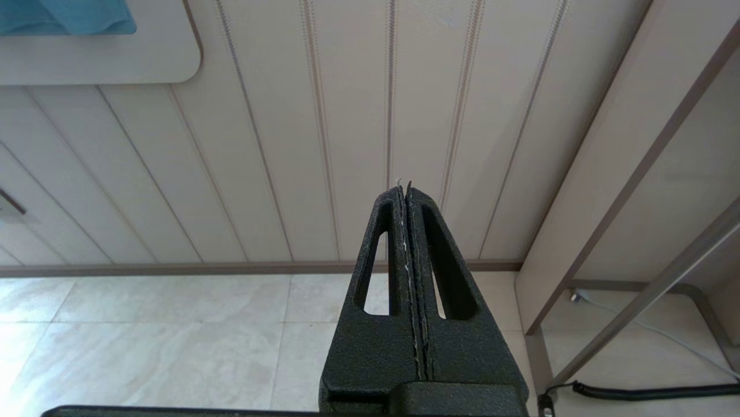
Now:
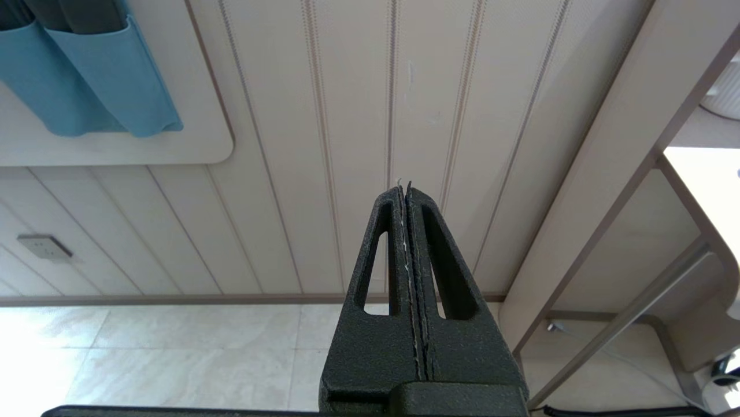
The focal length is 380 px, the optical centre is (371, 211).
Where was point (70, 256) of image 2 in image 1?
[23, 213]
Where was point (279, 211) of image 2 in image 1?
[261, 152]
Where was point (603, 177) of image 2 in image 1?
[662, 77]
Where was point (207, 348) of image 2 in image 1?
[184, 322]
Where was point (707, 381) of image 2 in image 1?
out of view
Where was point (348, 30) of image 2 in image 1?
out of view
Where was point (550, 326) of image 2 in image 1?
[574, 296]
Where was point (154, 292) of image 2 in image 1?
[124, 259]
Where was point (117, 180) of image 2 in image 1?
[66, 109]
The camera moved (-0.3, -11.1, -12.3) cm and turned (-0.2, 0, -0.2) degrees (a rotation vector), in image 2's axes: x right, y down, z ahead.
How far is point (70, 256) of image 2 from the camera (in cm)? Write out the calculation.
In image 1: (23, 213)
Lens distortion: small
Corrected for the turn = (23, 213) rotated by (0.2, 0, 0.2) degrees = (23, 210)
Disparity in x = 23 - 70 = -47 px
Pixels from centre = 23 - 371 = -348 px
Depth = (focal length * move right - pixels from centre * move ahead) / disparity = (380 * (-0.3) - (-348) * (-12.3)) / (-47) = (-114 - 4280.4) / (-47) = -4394.4 / (-47) = 93.5 cm
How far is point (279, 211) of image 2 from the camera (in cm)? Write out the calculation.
In image 1: (261, 152)
Lens distortion: small
Corrected for the turn = (261, 152) rotated by (0.2, 0, 0.2) degrees = (261, 150)
Disparity in y = 150 - 211 = -61 px
Pixels from centre = 150 - 211 = -61 px
Depth = (focal length * move down - pixels from centre * move ahead) / disparity = (380 * (-11.1) - (-61) * (-12.3)) / (-61) = (-4218 - 750.3) / (-61) = -4968.3 / (-61) = 81.4 cm
